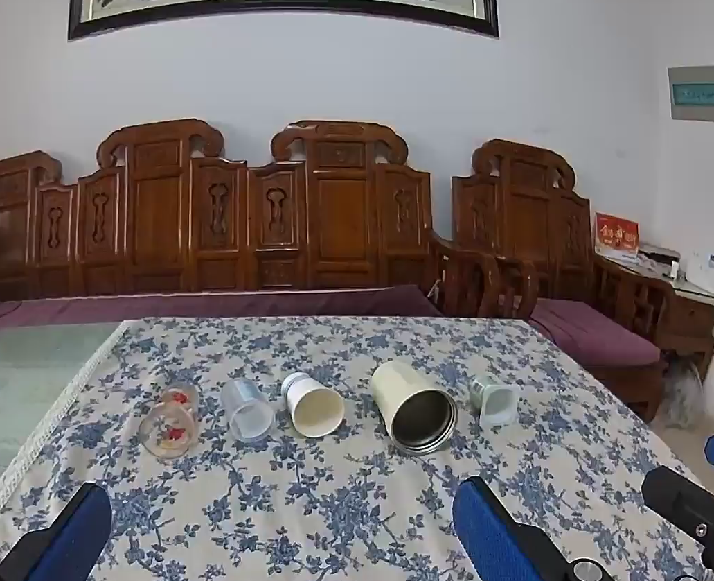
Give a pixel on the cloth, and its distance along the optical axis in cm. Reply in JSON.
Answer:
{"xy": [284, 552], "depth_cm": 34.4}

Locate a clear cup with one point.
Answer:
(248,411)

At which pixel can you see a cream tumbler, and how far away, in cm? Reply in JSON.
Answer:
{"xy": [414, 406], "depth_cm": 54.4}

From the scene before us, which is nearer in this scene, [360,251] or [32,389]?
[32,389]

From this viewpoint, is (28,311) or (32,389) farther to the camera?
(28,311)

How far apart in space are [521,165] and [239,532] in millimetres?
1792

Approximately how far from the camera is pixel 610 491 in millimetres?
451

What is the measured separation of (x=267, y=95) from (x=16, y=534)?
64.72 inches

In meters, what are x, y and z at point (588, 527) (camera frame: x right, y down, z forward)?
(0.287, 0.254, 0.390)

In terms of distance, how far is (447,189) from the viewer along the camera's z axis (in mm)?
1742

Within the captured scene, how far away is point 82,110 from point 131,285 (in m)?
0.822

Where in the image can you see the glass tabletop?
[7,392]

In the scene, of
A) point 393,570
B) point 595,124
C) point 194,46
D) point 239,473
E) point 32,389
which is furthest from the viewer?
point 595,124

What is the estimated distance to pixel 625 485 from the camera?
0.459 meters

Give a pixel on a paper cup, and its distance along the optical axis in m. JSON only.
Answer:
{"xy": [314, 404], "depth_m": 0.532}

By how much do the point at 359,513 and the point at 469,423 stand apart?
25.2 centimetres

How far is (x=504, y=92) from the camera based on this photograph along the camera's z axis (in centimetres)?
168.9

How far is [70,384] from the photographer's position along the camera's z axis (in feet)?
1.953

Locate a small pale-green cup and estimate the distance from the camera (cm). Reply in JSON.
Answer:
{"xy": [492, 403], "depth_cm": 58.7}

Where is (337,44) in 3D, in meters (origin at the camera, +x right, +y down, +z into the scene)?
(-0.034, -1.021, 1.549)

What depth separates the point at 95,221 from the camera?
147.2 cm

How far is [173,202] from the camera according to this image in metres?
1.523

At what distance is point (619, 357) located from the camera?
1.187 metres
